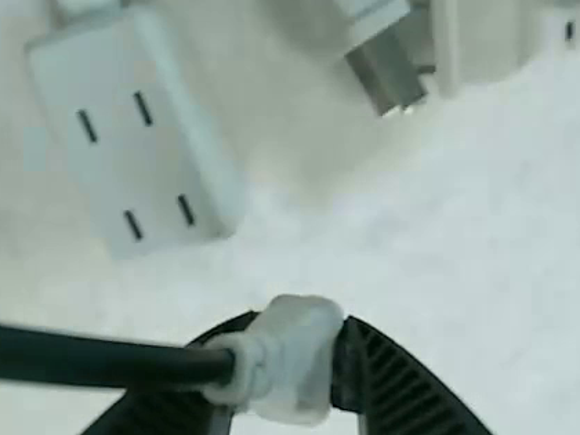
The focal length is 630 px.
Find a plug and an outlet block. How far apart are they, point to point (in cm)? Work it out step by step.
Plug: pixel (290, 359), depth ≈ 11.9 cm
Outlet block: pixel (138, 151), depth ≈ 11.9 cm
Difference across the image ≈ 4.9 cm
Depth difference = 11.9 - 11.9 = 0.0 cm
Total distance = sqrt(difference across the image^2 + depth difference^2) = sqrt(4.9^2 + 0.0^2) = 4.9 cm
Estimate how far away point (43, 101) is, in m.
0.117
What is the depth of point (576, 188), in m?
0.152
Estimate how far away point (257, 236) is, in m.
0.155
